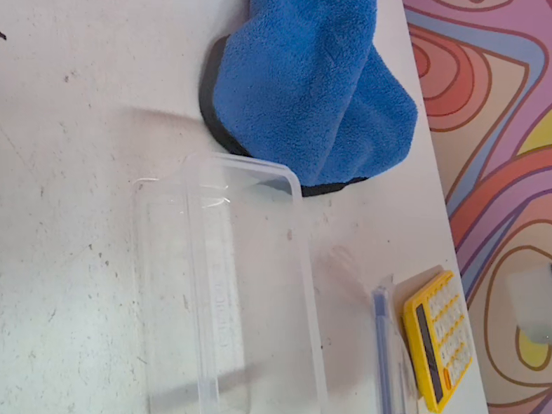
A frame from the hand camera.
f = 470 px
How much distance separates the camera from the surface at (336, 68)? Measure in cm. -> It's roughly 33.4 cm from the lens.
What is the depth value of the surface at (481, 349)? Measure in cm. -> Roughly 64.5 cm.
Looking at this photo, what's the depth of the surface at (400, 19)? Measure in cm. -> Roughly 60.7 cm.
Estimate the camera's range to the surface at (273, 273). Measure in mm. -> Roughly 316 mm from the viewpoint.
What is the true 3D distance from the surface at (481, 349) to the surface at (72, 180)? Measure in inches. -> That's roughly 22.5 in.
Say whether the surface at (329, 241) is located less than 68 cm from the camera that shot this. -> Yes.
